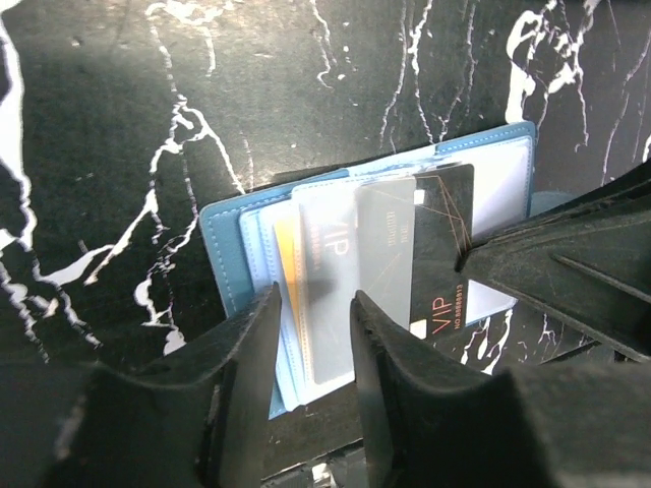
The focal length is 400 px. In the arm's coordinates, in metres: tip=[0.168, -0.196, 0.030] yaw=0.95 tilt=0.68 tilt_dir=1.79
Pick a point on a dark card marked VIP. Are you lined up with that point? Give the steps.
Dark card marked VIP: at (442, 276)
Going straight down, the gripper lands at: (305, 289)
Offset right in the picture ≈ 0.067 m
Offset up in the picture ≈ -0.008 m (measured parallel to the ground, though from here the point appears above the landing spot)
Picture right, in the arm's axes = (cos(yaw), sin(yaw)) = (cos(0.95), sin(0.95)) = (0.582, 0.813)
Picture up, in the arm's axes = (-sin(yaw), cos(yaw)) = (-0.813, 0.582)
Move = offset right × picture right + offset up × picture up = 0.067 × (0.582, 0.813) + (-0.008) × (-0.813, 0.582) = (0.045, 0.050) m
Target = tip + move = (0.168, -0.196) + (0.045, 0.050) = (0.213, -0.146) m
Distance to move = √(0.045² + 0.050²) = 0.067 m
Lined up (within 0.02 m)? 0.067 ≥ 0.02, so no
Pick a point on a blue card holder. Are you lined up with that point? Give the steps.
Blue card holder: at (229, 255)
Going straight down, the gripper lands at: (305, 289)
Offset right in the picture ≈ -0.027 m
Offset up in the picture ≈ 0.017 m
Picture right, in the arm's axes = (cos(yaw), sin(yaw)) = (cos(0.95), sin(0.95)) = (0.582, 0.813)
Picture up, in the arm's axes = (-sin(yaw), cos(yaw)) = (-0.813, 0.582)
Move = offset right × picture right + offset up × picture up = -0.027 × (0.582, 0.813) + 0.017 × (-0.813, 0.582) = (-0.030, -0.012) m
Target = tip + move = (0.168, -0.196) + (-0.030, -0.012) = (0.138, -0.208) m
Distance to move = √((-0.030)² + (-0.012)²) = 0.032 m
Lined up (within 0.02 m)? 0.032 ≥ 0.02, so no
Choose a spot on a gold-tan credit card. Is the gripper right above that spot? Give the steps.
Gold-tan credit card: at (287, 264)
Going straight down, the gripper lands at: (305, 289)
Offset right in the picture ≈ -0.007 m
Offset up in the picture ≈ 0.011 m
Picture right, in the arm's axes = (cos(yaw), sin(yaw)) = (cos(0.95), sin(0.95)) = (0.582, 0.813)
Picture up, in the arm's axes = (-sin(yaw), cos(yaw)) = (-0.813, 0.582)
Move = offset right × picture right + offset up × picture up = -0.007 × (0.582, 0.813) + 0.011 × (-0.813, 0.582) = (-0.013, 0.001) m
Target = tip + move = (0.168, -0.196) + (-0.013, 0.001) = (0.155, -0.195) m
Distance to move = √((-0.013)² + 0.001²) = 0.013 m
Lined up (within 0.02 m)? 0.013 < 0.02, so yes
